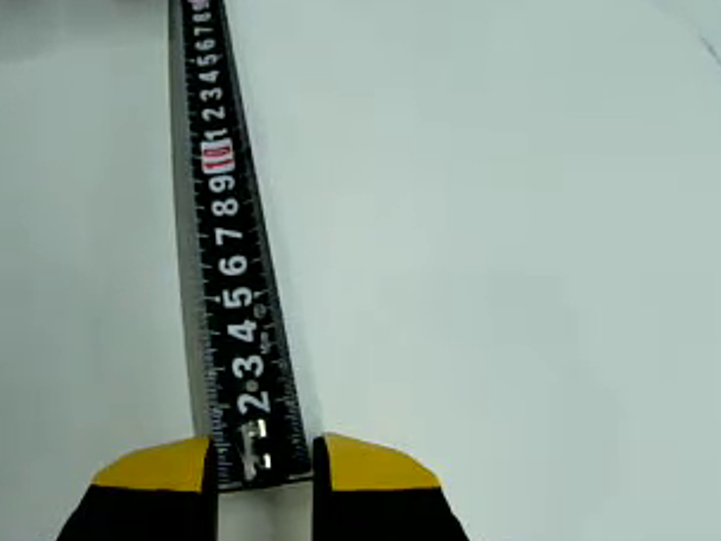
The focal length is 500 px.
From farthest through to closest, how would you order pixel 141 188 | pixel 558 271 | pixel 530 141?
pixel 530 141 → pixel 558 271 → pixel 141 188

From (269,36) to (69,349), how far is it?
148 millimetres

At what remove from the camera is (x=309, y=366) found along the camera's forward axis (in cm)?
14.4

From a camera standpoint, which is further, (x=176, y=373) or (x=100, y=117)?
(x=100, y=117)

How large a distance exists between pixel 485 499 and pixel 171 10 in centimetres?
22.9

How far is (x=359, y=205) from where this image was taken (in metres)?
0.169

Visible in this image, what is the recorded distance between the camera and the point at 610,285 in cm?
17.8

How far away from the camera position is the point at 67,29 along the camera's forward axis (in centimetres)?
17.6

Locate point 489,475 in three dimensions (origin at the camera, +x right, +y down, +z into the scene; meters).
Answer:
(0.041, 0.063, 0.142)

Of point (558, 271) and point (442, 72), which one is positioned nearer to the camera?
point (558, 271)

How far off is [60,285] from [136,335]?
3.0 centimetres

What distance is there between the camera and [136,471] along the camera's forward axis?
8.5 cm

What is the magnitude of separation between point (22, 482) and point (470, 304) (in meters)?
0.147

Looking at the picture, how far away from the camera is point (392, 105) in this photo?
7.51 inches

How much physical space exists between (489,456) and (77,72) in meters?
0.206

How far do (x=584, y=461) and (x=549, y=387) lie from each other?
30mm

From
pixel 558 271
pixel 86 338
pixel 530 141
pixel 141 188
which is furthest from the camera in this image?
pixel 530 141

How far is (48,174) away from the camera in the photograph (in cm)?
14.8

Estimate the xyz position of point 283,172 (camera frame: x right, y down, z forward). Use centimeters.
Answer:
(-2.6, -3.3, 16.8)

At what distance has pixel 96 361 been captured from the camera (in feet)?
0.426

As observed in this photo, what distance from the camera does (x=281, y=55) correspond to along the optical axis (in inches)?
7.48

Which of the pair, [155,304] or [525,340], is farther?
[525,340]

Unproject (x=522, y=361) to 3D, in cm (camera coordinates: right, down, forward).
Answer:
(5.4, 3.1, 15.9)
